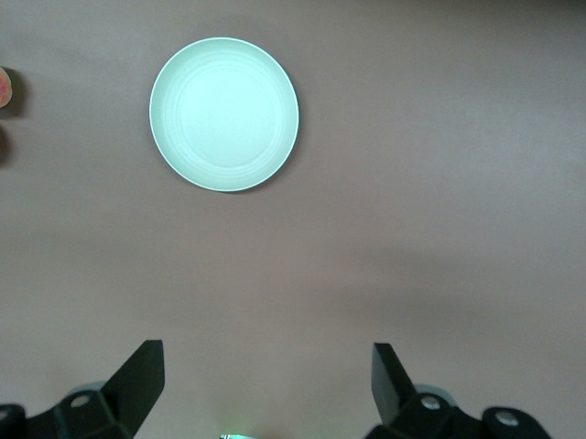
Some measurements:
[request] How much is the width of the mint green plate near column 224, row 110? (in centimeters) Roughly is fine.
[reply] ~23 cm
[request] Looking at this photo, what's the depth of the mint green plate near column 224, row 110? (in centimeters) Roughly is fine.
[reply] ~55 cm
